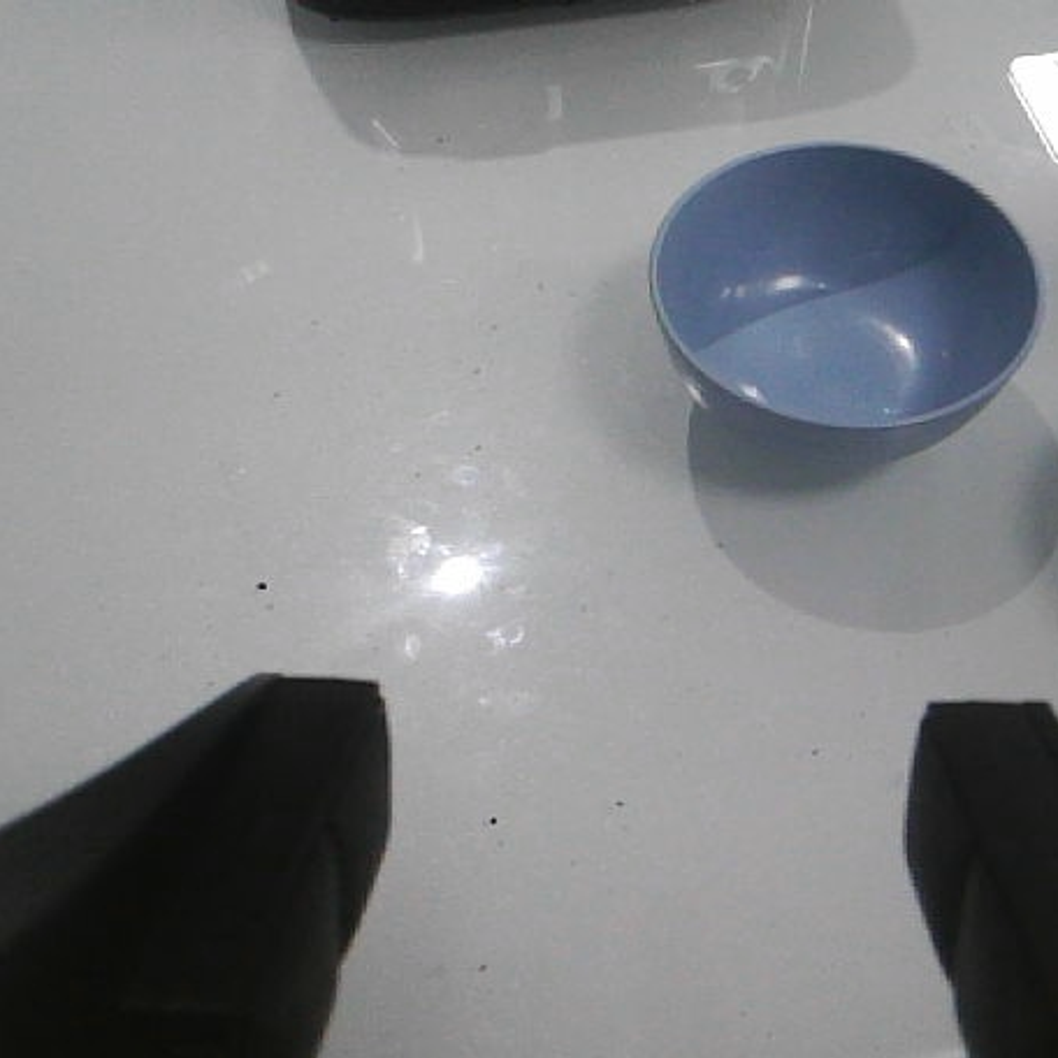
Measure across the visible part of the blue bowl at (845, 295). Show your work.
True size ≈ 13.2 cm
Opposite edges: (653, 261), (1033, 326)
Size in pixels = √((1033 - 653)² + (326 - 261)²) = 386 px
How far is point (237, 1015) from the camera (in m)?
0.073
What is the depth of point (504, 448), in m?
0.421
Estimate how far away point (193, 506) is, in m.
0.406
